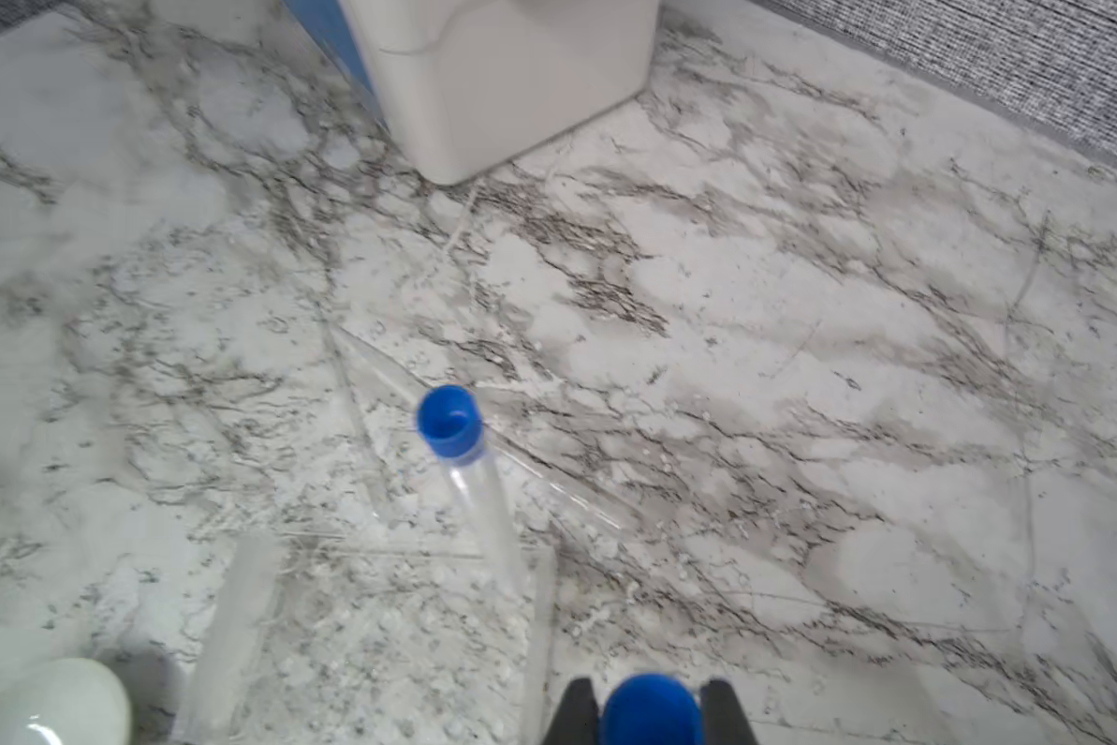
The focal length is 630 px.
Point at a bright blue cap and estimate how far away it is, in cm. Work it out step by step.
Pixel: (450, 424)
Endpoints: (437, 387), (461, 456)
Size in pixels = sqrt((461 - 437)^2 + (456 - 387)^2) = 73 px
Physical size: about 1.8 cm
Depth = focal length * physical size / size in pixels = 630 * 1.8 / 73 = 15.5 cm
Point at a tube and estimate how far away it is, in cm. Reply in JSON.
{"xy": [651, 729], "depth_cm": 8.5}
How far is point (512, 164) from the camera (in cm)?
43.7
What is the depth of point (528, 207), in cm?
41.8
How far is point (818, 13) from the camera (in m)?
0.574
